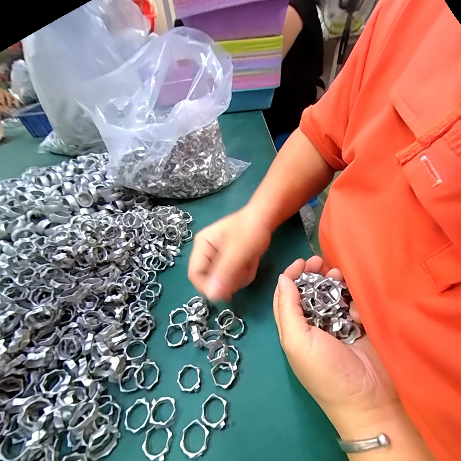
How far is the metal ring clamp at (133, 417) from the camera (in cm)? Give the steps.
Edge pixels: (137, 398), (137, 433)
Physical size ≈ 2.8 cm
Size in the image = 433 − 398 = 35 px
Focal length ≈ 220 px
Distance = focal length × physical size ÷ size in the image = 220 × 2.8 ÷ 35 = 17.6 cm
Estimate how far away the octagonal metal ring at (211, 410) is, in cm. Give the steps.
Edge pixels: (214, 393), (214, 429)
Physical size ≈ 2.9 cm
Size in the image = 429 − 393 = 36 px
Distance = focal length × physical size ÷ size in the image = 220 × 2.9 ÷ 36 = 17.7 cm
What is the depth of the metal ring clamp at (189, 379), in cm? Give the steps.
Edge pixels: (189, 364), (189, 393)
Physical size ≈ 2.6 cm
Size in the image = 393 − 364 = 29 px
Distance = focal length × physical size ÷ size in the image = 220 × 2.6 ÷ 29 = 19.7 cm
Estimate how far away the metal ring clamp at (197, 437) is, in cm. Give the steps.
Edge pixels: (195, 419), (195, 459)
Physical size ≈ 3.0 cm
Size in the image = 459 − 419 = 40 px
Distance = focal length × physical size ÷ size in the image = 220 × 3.0 ÷ 40 = 16.5 cm
